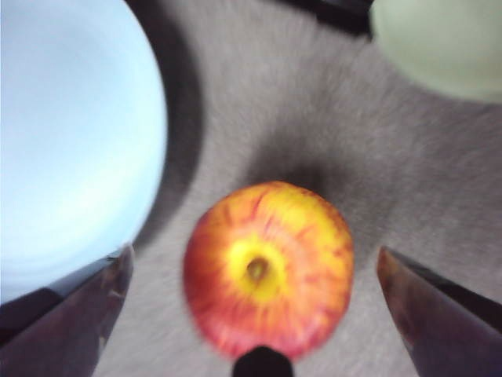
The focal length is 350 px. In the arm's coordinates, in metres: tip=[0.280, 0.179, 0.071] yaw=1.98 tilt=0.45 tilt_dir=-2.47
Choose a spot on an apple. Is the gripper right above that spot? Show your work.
Apple: pixel (268, 269)
Spot straight below the gripper: (256, 255)
Gap right in the picture ≈ 0.006 m
Gap up in the picture ≈ -0.005 m
Picture right, in the arm's axes = (cos(yaw), sin(yaw)) = (cos(1.98), sin(1.98)) = (-0.398, 0.917)
Picture up, in the arm's axes = (-sin(yaw), cos(yaw)) = (-0.917, -0.398)
Move = gap right · picture right + gap up · picture up = 0.006 · (-0.398, 0.917) + (-0.005) · (-0.917, -0.398) = (0.002, 0.007) m
Target = tip + move = (0.280, 0.179) + (0.002, 0.007) = (0.282, 0.186) m
Distance to move = √(0.002² + 0.007²) = 0.007 m
Lined up (within 0.02 m)? 0.007 < 0.02, so yes
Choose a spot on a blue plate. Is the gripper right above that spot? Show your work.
Blue plate: pixel (67, 141)
Spot straight below the gripper: (256, 255)
Gap right in the picture ≈ -0.113 m
Gap up in the picture ≈ 0.053 m
Picture right, in the arm's axes = (cos(yaw), sin(yaw)) = (cos(1.98), sin(1.98)) = (-0.398, 0.917)
Picture up, in the arm's axes = (-sin(yaw), cos(yaw)) = (-0.917, -0.398)
Move = gap right · picture right + gap up · picture up = -0.113 · (-0.398, 0.917) + 0.053 · (-0.917, -0.398) = (-0.004, -0.125) m
Target = tip + move = (0.280, 0.179) + (-0.004, -0.125) = (0.276, 0.054) m
Distance to move = √((-0.004)² + (-0.125)²) = 0.125 m
Lined up (within 0.02 m)? 0.125 ≥ 0.02, so no
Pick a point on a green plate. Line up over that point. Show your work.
Green plate: pixel (439, 43)
Spot straight below the gripper: (256, 255)
Gap right in the picture ≈ 0.067 m
Gap up in the picture ≈ 0.078 m
Picture right, in the arm's axes = (cos(yaw), sin(yaw)) = (cos(1.98), sin(1.98)) = (-0.398, 0.917)
Picture up, in the arm's axes = (-sin(yaw), cos(yaw)) = (-0.917, -0.398)
Move = gap right · picture right + gap up · picture up = 0.067 · (-0.398, 0.917) + 0.078 · (-0.917, -0.398) = (-0.098, 0.030) m
Target = tip + move = (0.280, 0.179) + (-0.098, 0.030) = (0.182, 0.209) m
Distance to move = √((-0.098)² + 0.030²) = 0.102 m
Lined up to begin with (within 0.02 m)? 0.102 ≥ 0.02, so no
